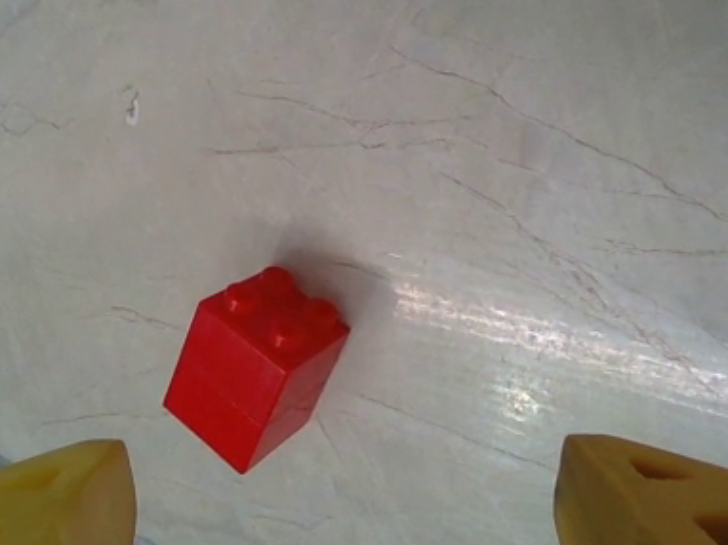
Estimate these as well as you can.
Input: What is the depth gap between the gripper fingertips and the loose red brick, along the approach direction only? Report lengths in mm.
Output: 84 millimeters
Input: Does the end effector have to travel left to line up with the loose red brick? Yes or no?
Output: Yes
